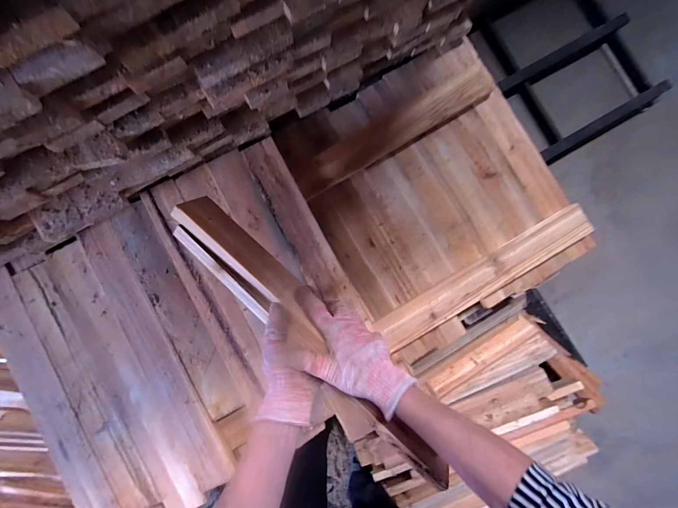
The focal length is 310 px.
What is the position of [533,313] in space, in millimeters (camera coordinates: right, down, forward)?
(685, 209, 1095)

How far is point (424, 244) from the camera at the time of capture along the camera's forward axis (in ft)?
1.951

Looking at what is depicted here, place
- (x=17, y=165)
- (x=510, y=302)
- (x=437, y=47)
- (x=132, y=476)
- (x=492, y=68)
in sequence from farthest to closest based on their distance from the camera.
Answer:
(x=492, y=68), (x=510, y=302), (x=437, y=47), (x=132, y=476), (x=17, y=165)

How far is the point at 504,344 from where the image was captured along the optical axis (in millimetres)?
833

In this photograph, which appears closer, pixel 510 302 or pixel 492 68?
pixel 510 302

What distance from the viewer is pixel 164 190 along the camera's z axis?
1.743 ft

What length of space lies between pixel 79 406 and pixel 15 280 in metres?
0.232

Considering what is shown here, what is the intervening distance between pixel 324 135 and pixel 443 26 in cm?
27.6

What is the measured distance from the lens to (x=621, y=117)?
1952 millimetres

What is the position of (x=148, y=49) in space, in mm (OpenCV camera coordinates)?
(-177, -190, 290)

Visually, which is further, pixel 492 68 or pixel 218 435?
pixel 492 68

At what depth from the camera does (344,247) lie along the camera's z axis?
581 mm

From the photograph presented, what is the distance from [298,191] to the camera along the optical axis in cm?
54.9

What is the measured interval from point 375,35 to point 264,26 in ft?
0.597

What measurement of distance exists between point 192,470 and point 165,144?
0.516 m

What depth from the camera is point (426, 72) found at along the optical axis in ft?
2.007

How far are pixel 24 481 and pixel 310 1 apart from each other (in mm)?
1792

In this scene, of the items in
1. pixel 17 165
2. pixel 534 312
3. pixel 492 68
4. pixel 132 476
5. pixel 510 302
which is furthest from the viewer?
pixel 492 68

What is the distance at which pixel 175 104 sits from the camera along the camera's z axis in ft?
1.319

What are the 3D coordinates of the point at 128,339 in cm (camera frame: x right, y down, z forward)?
(-35.1, 14.2, 52.0)

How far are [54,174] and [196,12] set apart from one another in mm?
273

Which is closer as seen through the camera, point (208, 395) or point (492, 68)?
point (208, 395)

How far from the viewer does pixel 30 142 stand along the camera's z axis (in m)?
0.323
